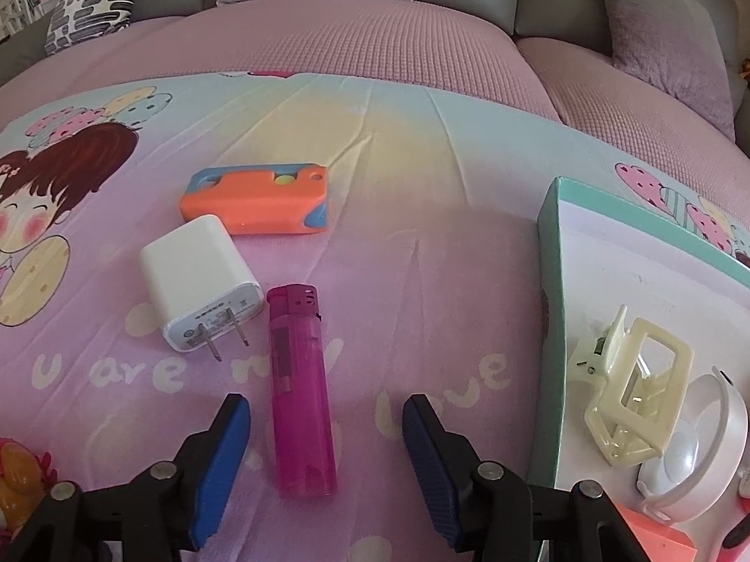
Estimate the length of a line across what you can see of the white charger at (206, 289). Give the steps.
Real size ~ 3.9 cm
Edge pixels: (158, 317), (248, 266)
Size in the image = sqrt((248 - 158)**2 + (317 - 266)**2) = 103 px
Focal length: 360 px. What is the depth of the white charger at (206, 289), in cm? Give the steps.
Depth = focal length * real size / size in the image = 360 * 3.9 / 103 = 13.6 cm
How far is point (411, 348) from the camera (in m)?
0.132
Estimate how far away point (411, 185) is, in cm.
17.7
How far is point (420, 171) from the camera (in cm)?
18.3
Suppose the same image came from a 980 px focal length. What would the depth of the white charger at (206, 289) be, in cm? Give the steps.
Depth = focal length * real size / size in the image = 980 * 3.9 / 103 = 37.1 cm
